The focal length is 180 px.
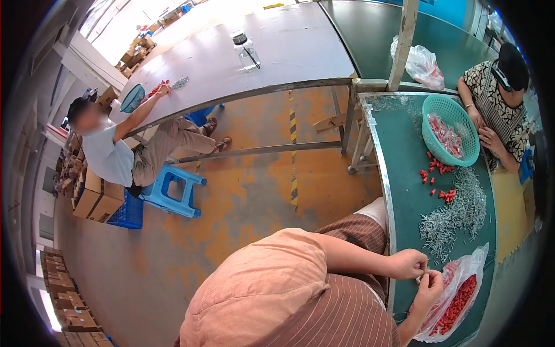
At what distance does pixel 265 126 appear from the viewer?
1576 mm

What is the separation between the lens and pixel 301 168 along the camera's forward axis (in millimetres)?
1388

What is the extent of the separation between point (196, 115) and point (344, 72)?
1459 millimetres

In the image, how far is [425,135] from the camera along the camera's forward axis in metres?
0.43

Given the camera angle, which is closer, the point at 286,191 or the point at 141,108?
the point at 141,108

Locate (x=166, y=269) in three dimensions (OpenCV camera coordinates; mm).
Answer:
(-997, 848, 1238)

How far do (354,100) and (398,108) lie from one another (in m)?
0.23

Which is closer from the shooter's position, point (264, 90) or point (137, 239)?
point (264, 90)

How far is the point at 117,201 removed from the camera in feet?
4.42

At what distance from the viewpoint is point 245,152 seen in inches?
55.46

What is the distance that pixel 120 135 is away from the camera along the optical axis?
26.56 inches

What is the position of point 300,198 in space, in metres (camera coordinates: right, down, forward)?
(0.182, 0.159, 1.296)

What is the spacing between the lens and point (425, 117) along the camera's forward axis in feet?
1.29

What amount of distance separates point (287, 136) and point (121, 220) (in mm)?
2044

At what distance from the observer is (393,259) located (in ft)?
0.94

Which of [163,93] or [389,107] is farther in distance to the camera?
[163,93]

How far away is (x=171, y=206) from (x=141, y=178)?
1.100 feet

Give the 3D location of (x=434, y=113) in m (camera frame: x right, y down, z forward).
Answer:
(0.598, -0.237, 0.439)

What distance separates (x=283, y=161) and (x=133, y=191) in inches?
46.44

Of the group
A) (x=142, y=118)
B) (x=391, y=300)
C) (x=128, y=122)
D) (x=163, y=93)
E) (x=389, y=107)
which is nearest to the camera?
(x=391, y=300)

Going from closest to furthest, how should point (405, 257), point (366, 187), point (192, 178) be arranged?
1. point (405, 257)
2. point (366, 187)
3. point (192, 178)

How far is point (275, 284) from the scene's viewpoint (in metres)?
0.14

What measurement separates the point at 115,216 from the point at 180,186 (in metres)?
0.96
